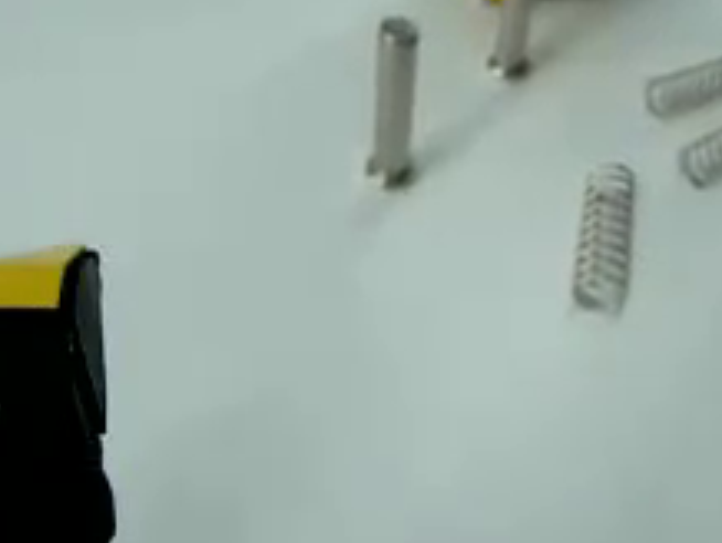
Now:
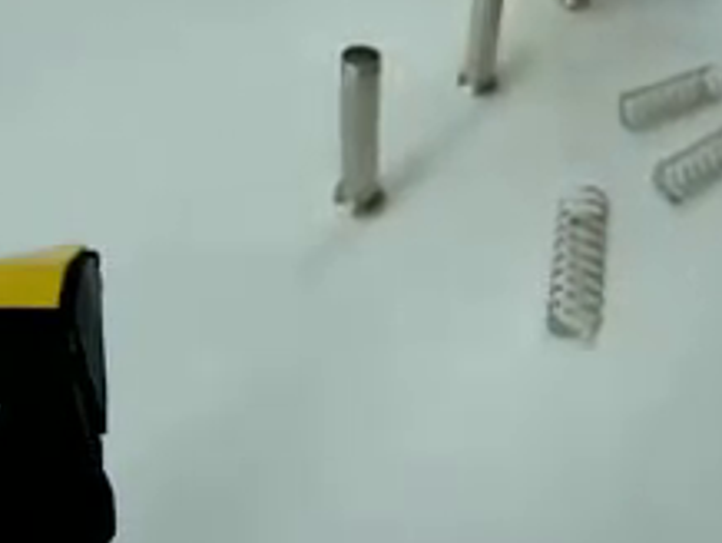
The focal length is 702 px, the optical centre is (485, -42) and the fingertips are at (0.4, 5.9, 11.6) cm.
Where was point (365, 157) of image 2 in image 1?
[399, 130]
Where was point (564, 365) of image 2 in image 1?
[584, 349]
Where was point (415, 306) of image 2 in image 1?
[441, 280]
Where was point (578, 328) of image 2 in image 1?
[604, 300]
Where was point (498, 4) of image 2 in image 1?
out of view
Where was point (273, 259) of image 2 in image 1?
[297, 237]
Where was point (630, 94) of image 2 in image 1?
[657, 80]
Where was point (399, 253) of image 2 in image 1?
[425, 231]
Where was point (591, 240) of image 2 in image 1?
[617, 216]
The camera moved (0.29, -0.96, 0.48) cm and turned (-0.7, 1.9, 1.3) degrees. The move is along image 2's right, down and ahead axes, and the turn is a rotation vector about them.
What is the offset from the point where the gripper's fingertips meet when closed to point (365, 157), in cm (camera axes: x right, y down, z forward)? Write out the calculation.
Match in image 1: (399, 130)
Lens distortion: too large to triangulate
Depth ≈ 20.4 cm
Right of the camera ≈ -3.6 cm
Down from the camera ≈ 6.0 cm
Offset = (right, down, depth) - fingertips = (-3.6, 6.0, 20.4) - (0.4, 5.9, 11.6) = (-4.0, 0.1, 8.8) cm
Would closing now pinch that exact spot? no
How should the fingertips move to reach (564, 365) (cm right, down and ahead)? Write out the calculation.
Match in image 1: (584, 349)
Lens distortion: too large to triangulate
Depth ≈ 16.8 cm
Right of the camera ≈ 2.2 cm
Down from the camera ≈ 11.2 cm
Offset = (right, down, depth) - fingertips = (2.2, 11.2, 16.8) - (0.4, 5.9, 11.6) = (1.8, 5.3, 5.2) cm
Would closing now pinch that exact spot? no
